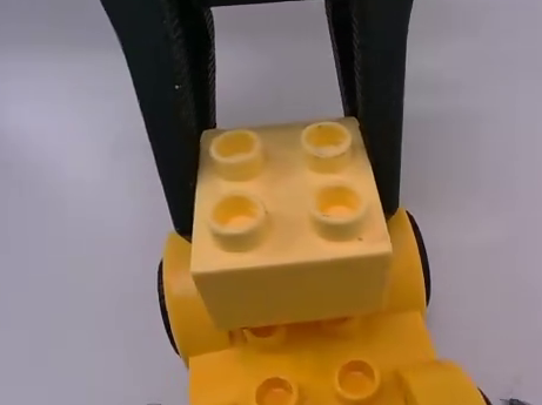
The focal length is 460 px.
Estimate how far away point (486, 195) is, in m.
0.152
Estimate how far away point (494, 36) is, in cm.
21.5
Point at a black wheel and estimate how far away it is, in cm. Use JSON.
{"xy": [417, 234], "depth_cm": 10.7}
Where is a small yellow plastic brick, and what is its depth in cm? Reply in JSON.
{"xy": [292, 248], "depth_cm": 7.4}
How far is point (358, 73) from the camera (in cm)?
8.5
